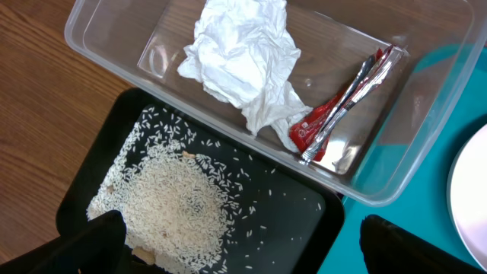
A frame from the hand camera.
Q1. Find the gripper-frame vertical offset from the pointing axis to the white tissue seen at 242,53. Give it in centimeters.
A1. 3.6 cm up.

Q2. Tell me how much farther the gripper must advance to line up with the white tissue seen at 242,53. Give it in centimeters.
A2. 21.1 cm.

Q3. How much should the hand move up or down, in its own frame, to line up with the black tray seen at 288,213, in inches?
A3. 5.0 in down.

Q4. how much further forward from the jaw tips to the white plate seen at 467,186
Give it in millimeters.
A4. 129 mm.

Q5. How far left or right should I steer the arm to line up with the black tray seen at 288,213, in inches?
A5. 2.0 in right.

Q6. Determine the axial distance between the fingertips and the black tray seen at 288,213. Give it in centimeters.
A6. 14.3 cm.

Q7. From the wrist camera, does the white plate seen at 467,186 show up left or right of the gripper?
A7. Right.

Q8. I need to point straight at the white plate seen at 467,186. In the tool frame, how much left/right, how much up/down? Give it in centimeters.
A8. 22.4 cm right, 7.9 cm down.

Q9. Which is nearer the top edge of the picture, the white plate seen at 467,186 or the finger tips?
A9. The white plate seen at 467,186.

